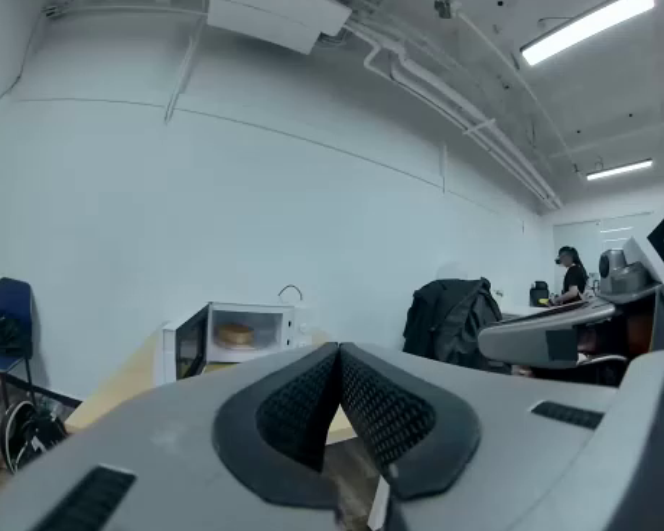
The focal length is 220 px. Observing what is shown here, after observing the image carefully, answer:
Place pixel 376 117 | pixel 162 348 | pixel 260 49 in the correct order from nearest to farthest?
pixel 162 348
pixel 260 49
pixel 376 117

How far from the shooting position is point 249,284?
1305 millimetres

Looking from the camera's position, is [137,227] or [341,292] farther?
[341,292]

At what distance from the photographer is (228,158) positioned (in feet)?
3.966

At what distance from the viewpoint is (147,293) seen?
104.4 centimetres

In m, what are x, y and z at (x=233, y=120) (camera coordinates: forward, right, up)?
(1.198, -0.675, 0.963)

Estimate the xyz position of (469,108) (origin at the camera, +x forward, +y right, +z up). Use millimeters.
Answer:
(1515, 1303, 1427)

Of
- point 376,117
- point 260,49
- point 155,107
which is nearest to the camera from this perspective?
point 155,107

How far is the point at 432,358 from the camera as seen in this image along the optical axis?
36.05 inches

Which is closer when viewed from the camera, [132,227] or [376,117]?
[132,227]

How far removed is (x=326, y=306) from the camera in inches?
60.84

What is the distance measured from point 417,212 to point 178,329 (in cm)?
199.9

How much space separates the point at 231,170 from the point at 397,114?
171.7 cm

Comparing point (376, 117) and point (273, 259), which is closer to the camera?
point (273, 259)

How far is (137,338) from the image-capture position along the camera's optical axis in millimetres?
1019

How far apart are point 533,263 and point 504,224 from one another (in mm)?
1632

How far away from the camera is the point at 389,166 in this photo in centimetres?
177.1

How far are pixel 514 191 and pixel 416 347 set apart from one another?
395.0 centimetres

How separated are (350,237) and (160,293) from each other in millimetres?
1301

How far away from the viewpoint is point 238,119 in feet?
3.987

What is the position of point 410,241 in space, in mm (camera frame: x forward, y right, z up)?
(1889, 709, 206)

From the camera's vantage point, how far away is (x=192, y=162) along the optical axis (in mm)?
1113

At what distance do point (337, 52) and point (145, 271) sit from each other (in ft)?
7.953
